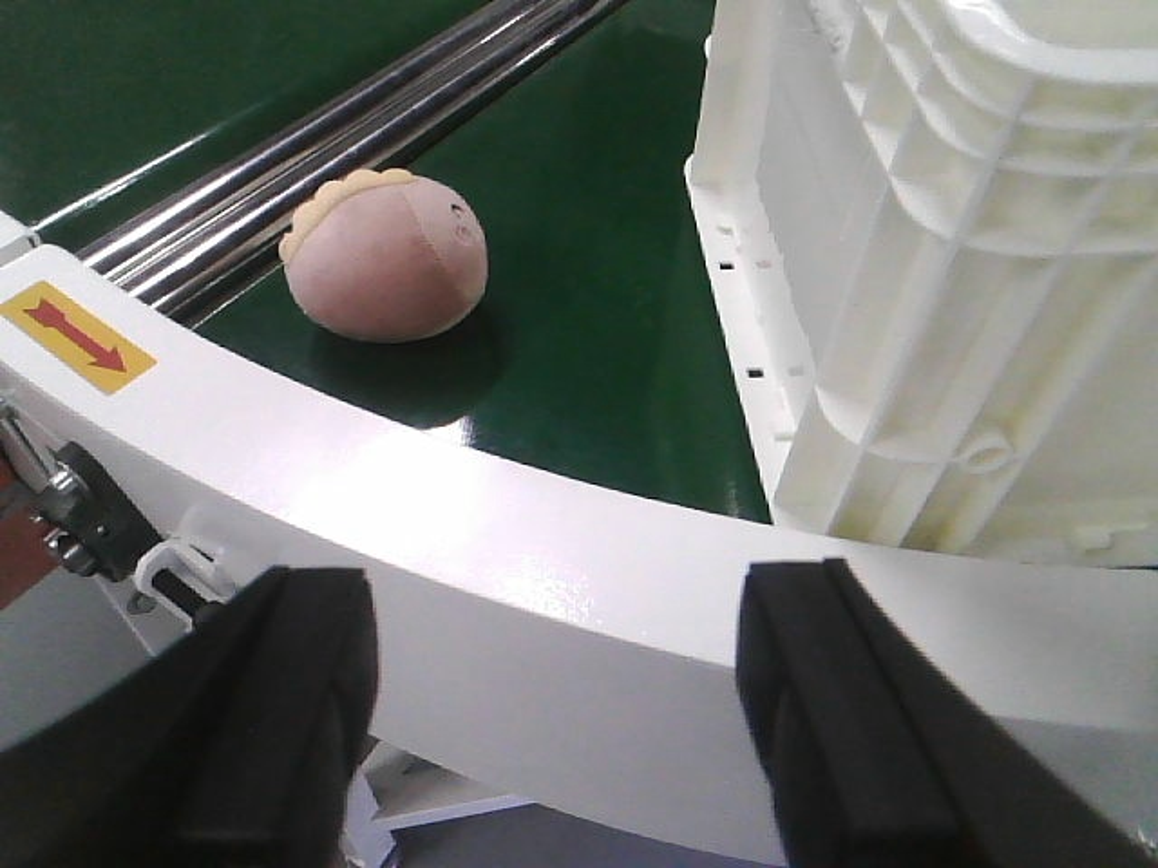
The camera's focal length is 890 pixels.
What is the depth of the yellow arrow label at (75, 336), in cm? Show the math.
Physical size ≈ 2.5 cm
Opposite edges: (60, 358), (92, 314)
Size in the image = √((92 - 60)² + (358 - 314)²) = 54 px
Distance from the camera = focal length · physical size / size in the image = 890 · 2.5 / 54 = 41.2 cm
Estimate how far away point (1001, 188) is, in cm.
22.3
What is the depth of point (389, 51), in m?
0.631
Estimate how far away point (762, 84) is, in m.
0.447
